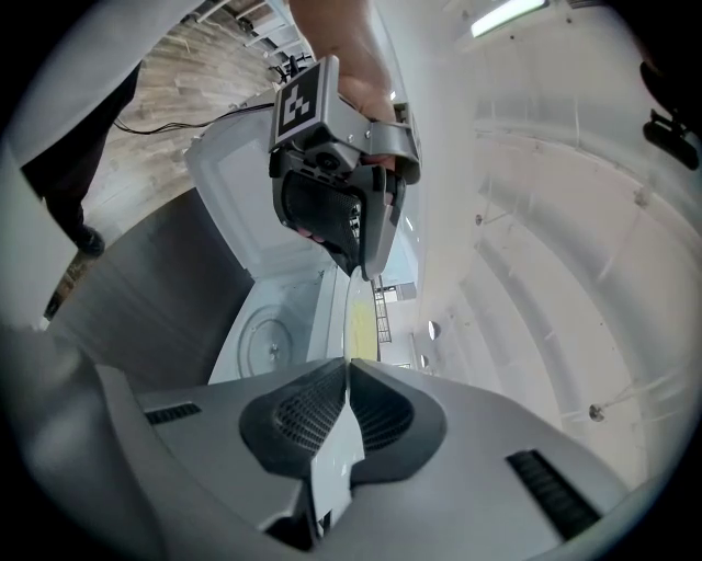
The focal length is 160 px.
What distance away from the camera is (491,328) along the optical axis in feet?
10.588

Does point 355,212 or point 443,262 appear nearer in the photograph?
point 355,212

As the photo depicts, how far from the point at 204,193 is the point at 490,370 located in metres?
5.428

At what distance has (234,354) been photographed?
0.287 m

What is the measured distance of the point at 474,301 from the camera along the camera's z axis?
3.877 m

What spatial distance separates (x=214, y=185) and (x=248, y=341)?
34.9 centimetres

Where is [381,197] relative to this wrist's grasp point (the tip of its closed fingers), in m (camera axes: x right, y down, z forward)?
(0.036, -0.125, 0.034)

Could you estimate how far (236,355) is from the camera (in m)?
0.289

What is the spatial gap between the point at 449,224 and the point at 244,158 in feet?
14.280

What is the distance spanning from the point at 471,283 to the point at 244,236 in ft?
16.877

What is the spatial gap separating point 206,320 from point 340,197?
0.359 meters

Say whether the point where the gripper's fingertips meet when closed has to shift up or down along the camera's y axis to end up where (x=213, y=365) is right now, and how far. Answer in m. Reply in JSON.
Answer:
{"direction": "down", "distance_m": 0.134}

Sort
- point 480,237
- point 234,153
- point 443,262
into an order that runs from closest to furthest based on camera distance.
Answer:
point 234,153 < point 480,237 < point 443,262

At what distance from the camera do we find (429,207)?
3.413 m

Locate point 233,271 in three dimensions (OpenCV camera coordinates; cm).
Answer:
(-29.0, -1.5, 36.7)

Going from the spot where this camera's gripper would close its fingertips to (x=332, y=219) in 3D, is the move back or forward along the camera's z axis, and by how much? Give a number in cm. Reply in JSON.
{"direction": "forward", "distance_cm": 5.2}

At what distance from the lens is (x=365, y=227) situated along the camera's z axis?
154 millimetres

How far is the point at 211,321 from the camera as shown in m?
0.290

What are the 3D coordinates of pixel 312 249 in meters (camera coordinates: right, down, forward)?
(-0.082, -0.062, 0.360)

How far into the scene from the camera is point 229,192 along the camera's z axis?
0.285m

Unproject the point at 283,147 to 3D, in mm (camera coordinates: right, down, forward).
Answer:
(-53, -106, 110)

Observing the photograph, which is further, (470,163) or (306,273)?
(470,163)

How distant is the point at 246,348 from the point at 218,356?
6.1 centimetres

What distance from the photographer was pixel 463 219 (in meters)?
3.405

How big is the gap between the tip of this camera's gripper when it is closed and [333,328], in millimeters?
167

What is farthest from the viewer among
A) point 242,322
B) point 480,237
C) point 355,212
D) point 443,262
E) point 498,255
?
point 443,262

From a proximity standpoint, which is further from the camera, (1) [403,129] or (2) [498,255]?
(2) [498,255]
